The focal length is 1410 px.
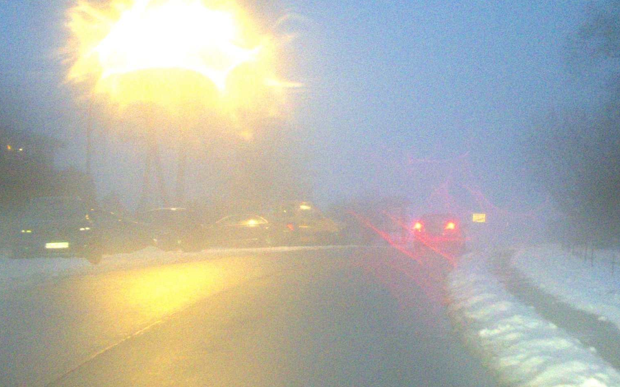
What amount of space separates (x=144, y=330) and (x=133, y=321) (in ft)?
4.64

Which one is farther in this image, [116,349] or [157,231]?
[157,231]

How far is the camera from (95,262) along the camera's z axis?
28325 millimetres

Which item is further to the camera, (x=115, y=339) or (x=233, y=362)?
(x=115, y=339)

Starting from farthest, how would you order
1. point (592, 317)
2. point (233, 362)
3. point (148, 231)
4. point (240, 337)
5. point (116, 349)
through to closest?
point (148, 231) → point (592, 317) → point (240, 337) → point (116, 349) → point (233, 362)

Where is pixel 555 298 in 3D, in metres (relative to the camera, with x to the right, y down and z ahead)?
(3.42, 1.45, 19.70)

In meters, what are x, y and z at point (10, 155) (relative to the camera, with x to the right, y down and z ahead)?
(-9.27, -1.18, 43.56)

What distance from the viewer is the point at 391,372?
11.9 m

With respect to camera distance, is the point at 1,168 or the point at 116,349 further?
the point at 1,168

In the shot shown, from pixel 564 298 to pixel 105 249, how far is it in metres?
14.6

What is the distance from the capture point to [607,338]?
13983mm

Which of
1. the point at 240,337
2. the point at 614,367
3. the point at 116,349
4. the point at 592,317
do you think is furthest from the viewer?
the point at 592,317

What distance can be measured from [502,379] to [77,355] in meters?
3.93

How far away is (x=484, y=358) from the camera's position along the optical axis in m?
13.1

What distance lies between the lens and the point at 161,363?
483 inches

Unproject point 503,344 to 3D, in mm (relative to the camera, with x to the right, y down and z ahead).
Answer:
(1808, 1397, 13164)

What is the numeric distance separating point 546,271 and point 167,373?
585 inches

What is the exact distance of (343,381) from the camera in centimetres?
1133

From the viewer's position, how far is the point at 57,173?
4412 centimetres

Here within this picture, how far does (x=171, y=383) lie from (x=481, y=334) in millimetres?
4538

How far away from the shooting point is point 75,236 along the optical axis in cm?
3161

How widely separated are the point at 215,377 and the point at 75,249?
811 inches

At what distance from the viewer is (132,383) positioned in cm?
1094
